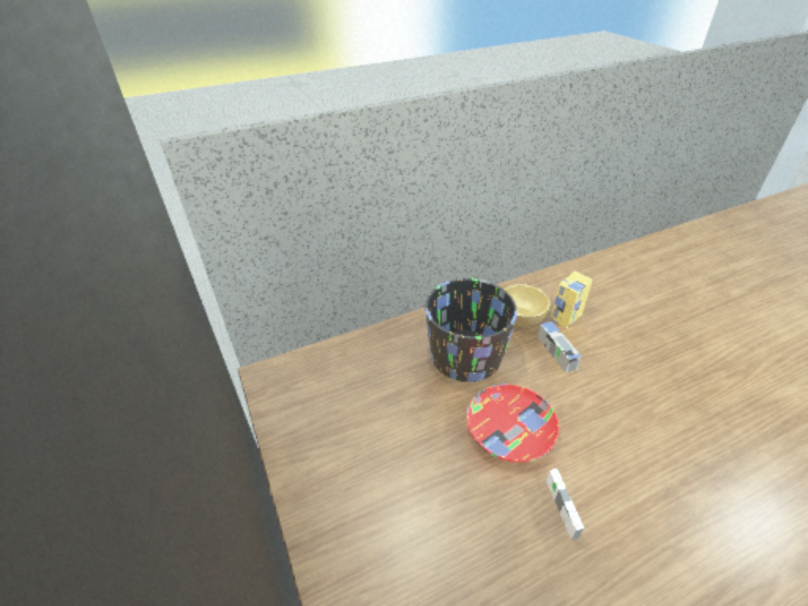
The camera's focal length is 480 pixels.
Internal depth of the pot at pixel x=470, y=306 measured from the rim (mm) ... 104 millimetres
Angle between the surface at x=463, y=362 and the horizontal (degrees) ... 84 degrees
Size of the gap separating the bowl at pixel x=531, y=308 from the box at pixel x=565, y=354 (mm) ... 10 millimetres
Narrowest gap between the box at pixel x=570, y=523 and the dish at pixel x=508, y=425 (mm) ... 24 millimetres
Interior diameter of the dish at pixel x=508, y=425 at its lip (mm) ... 126 millimetres
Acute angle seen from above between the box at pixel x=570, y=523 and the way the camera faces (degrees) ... 9 degrees
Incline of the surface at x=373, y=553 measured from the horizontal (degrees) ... 0 degrees
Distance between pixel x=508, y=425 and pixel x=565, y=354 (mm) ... 158 millimetres
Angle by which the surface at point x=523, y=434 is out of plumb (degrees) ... 90 degrees
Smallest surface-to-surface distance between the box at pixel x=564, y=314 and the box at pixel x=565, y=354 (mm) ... 36 millimetres
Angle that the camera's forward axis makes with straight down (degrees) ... 49 degrees
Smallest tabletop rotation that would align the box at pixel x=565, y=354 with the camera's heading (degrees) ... 18 degrees
